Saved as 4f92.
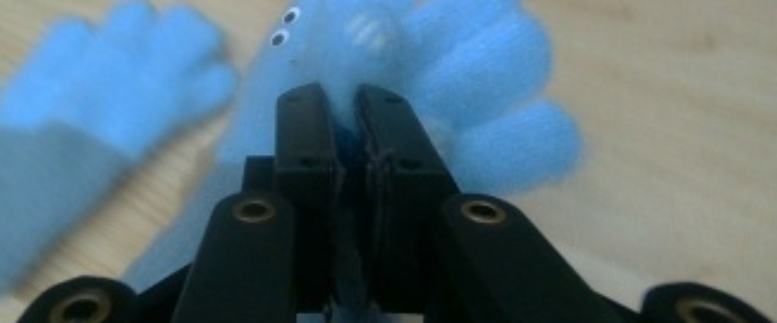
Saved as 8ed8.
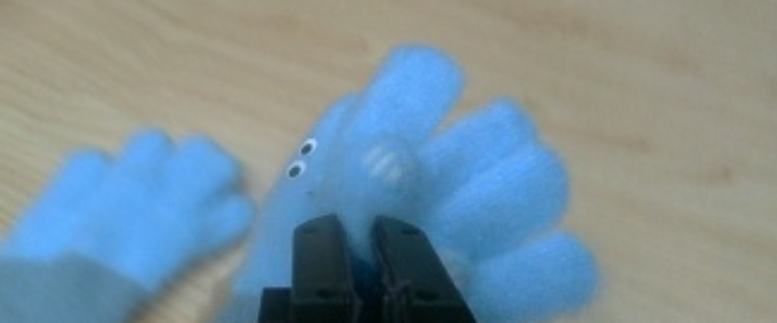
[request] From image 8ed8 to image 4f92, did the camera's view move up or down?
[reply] down
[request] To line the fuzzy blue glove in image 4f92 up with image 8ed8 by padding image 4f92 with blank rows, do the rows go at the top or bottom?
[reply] top
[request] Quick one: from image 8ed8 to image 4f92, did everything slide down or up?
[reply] up
